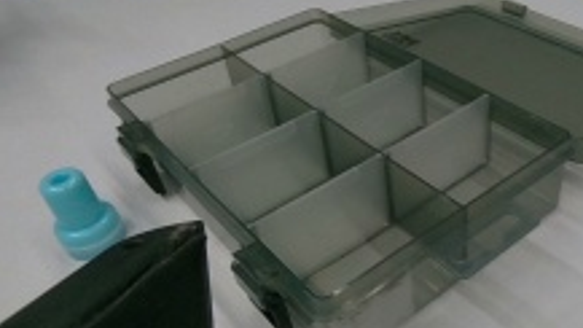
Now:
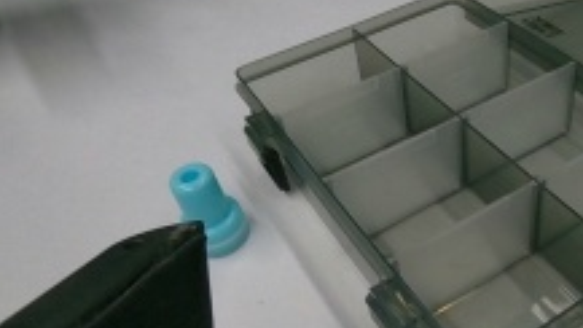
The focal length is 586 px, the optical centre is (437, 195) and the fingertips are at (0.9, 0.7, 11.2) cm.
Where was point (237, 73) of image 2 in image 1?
[109, 90]
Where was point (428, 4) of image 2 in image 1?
[294, 23]
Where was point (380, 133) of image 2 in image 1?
[249, 133]
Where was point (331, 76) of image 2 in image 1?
[203, 89]
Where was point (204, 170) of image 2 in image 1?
[75, 174]
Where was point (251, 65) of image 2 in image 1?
[123, 82]
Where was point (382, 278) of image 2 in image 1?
[243, 244]
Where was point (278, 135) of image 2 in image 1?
[149, 140]
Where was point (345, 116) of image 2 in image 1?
[214, 119]
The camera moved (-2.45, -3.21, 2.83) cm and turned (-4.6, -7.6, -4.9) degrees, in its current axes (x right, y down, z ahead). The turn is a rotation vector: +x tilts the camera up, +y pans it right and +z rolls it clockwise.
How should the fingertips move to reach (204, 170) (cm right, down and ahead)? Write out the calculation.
Match in image 1: (75, 174)
Lens distortion: small
Corrected for the turn = (75, 174) rotated by (4.6, 7.6, 4.9) degrees = (177, 104)
Disparity in y = 104 - 170 = -66 px
Pixels from centre = 104 - 195 = -91 px
Depth = (focal length × move down - pixels from centre × move ahead) / disparity = (586 × (-3.21) - (-91) × 2.83) / (-66) = (-1881.06 - (-257.53)) / (-66) = -1623.53 / (-66) = 24.6 cm
Right of the camera = (x - centre x) × depth / focal length = (204 - 437) × 24.6 / 586 = -9.8 cm
Down from the camera = (y - centre y) × depth / focal length = (170 - 195) × 24.6 / 586 = -1.0 cm
From the fingertips = (right, down, depth) - fingertips = (-9.8, -1.0, 24.6) - (0.9, 0.7, 11.2) = (-10.7, -1.7, 13.4) cm
Is that point where the fingertips would close? no
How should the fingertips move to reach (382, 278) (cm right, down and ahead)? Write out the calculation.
Match in image 1: (243, 244)
Lens distortion: small
Corrected for the turn = (243, 244) rotated by (4.6, 7.6, 4.9) degrees = (325, 183)
Disparity in y = 183 - 278 = -95 px
Pixels from centre = 183 - 195 = -12 px
Depth = (focal length × move down - pixels from centre × move ahead) / disparity = (586 × (-3.21) - (-12) × 2.83) / (-95) = (-1881.06 - (-33.96)) / (-95) = -1847.1 / (-95) = 19.4 cm
Right of the camera = (x - centre x) × depth / focal length = (382 - 437) × 19.4 / 586 = -1.8 cm
Down from the camera = (y - centre y) × depth / focal length = (278 - 195) × 19.4 / 586 = 2.7 cm
From the fingertips = (right, down, depth) - fingertips = (-1.8, 2.7, 19.4) - (0.9, 0.7, 11.2) = (-2.7, 2.0, 8.2) cm
Is that point where the fingertips would close? no
